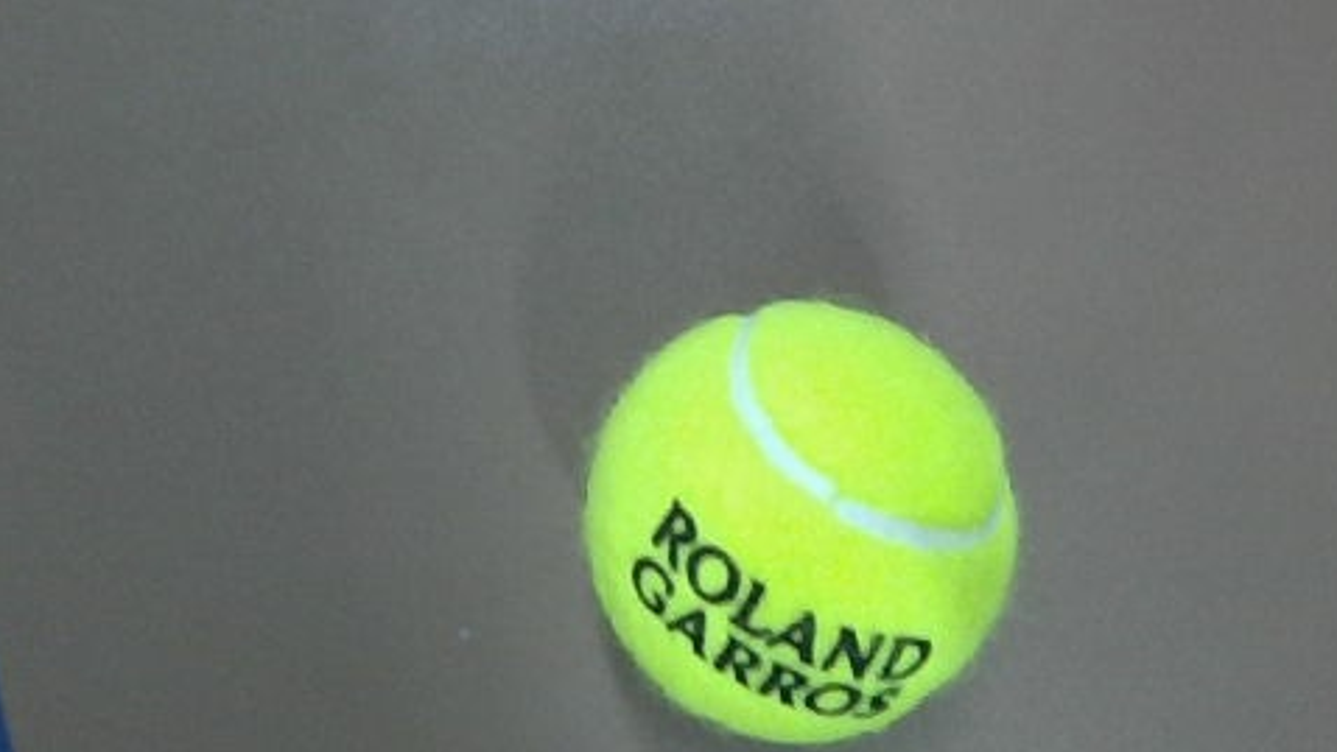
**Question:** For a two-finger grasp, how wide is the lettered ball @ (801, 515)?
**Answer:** about 6.5 centimeters

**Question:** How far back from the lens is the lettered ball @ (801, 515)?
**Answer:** about 18.1 centimeters

